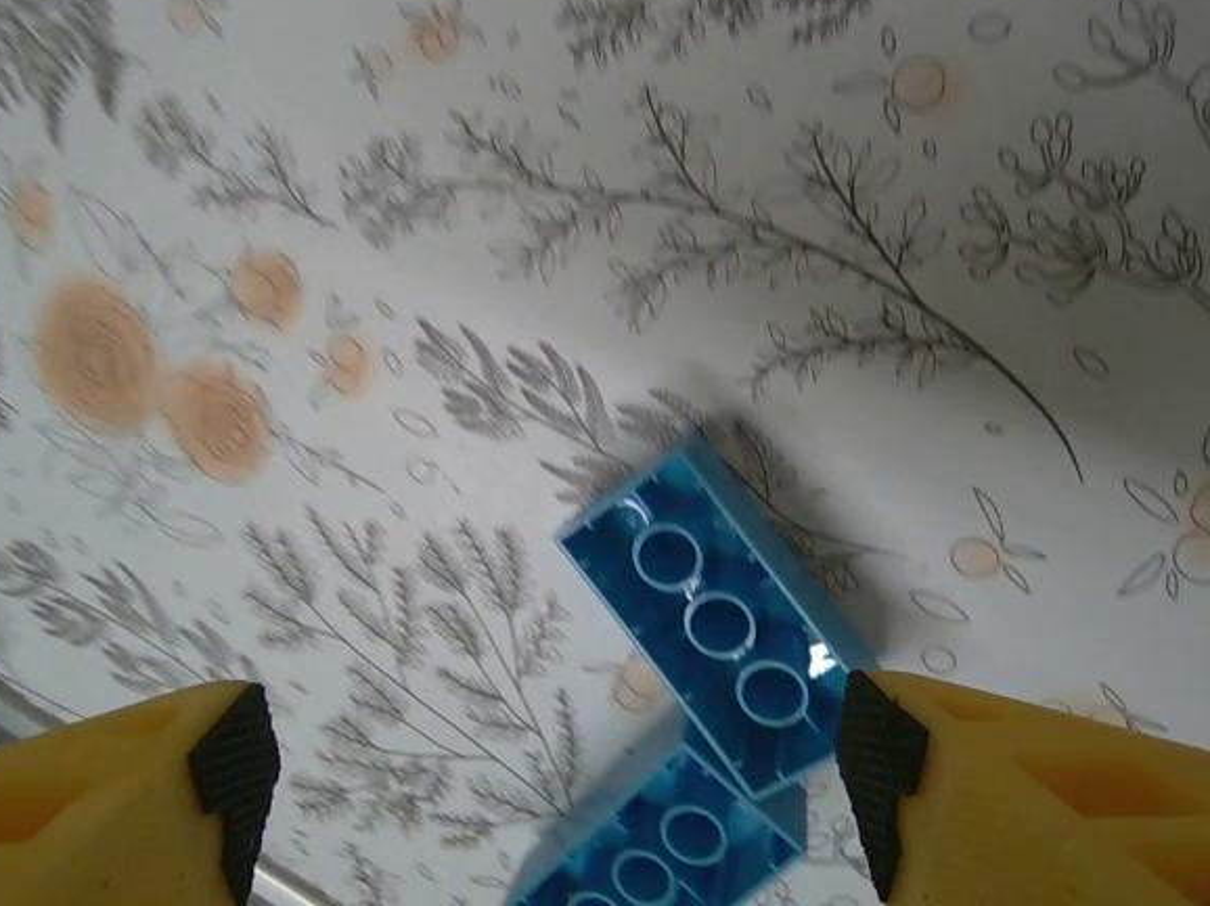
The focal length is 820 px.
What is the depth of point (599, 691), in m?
0.187
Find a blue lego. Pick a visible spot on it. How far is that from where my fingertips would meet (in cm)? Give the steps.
Where the fingertips would meet: at (556, 714), depth ≈ 9.3 cm
Blue lego: at (681, 555), depth ≈ 15.5 cm
Ahead = object depth - fingertip depth = 15.5 - 9.3 = 6.2 cm
Right of the fingertips ≈ 2.4 cm
Down from the fingertips ≈ -0.7 cm
Distance = sqrt(ahead^2 + right^2 + down^2) = sqrt(6.2^2 + 2.4^2 + (-0.7)^2) = 6.7 cm
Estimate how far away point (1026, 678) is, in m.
0.159
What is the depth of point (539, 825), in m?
0.198
